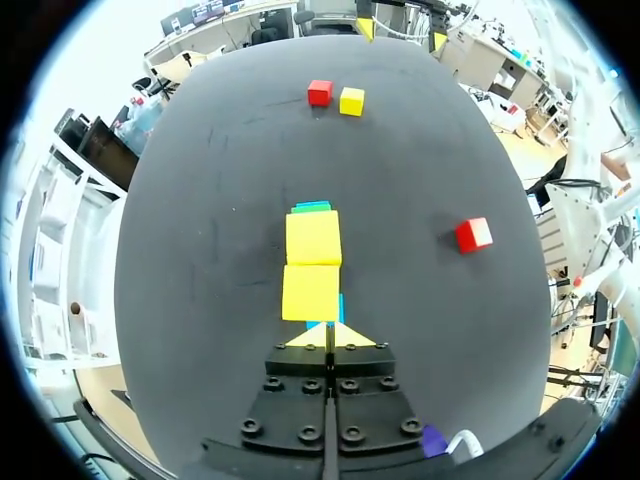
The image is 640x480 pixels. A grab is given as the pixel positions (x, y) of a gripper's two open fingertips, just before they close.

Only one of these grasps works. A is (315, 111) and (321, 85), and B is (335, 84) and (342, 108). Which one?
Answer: A

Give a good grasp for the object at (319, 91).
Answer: [[304, 96], [337, 99]]

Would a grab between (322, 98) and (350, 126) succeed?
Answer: No

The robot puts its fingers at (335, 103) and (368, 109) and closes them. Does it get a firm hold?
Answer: Yes

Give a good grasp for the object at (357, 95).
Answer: [[333, 104], [369, 108]]

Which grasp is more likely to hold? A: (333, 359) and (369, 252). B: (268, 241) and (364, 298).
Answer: B

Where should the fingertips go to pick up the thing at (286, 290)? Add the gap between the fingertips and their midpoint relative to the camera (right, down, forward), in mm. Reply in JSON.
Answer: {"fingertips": [[278, 270], [354, 270]], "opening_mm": 53, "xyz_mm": [-10, 18, 144]}

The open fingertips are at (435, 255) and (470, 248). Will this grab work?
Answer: No

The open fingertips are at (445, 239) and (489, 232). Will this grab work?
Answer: Yes

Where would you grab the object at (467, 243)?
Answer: [[469, 216], [477, 261]]

